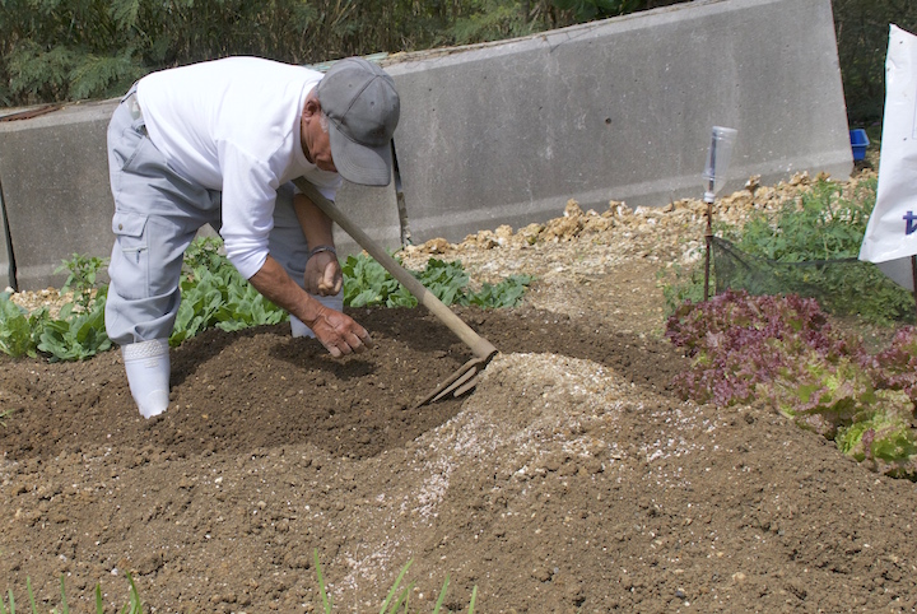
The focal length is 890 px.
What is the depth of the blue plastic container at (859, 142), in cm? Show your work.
Endpoints: (856, 128), (862, 160)
True size: about 22.4 cm
Size in pixels = sqrt((862 - 856)^2 + (160 - 128)^2) = 33 px
Depth = focal length * true size / size in pixels = 890 * 22.4 / 33 = 604.1 cm
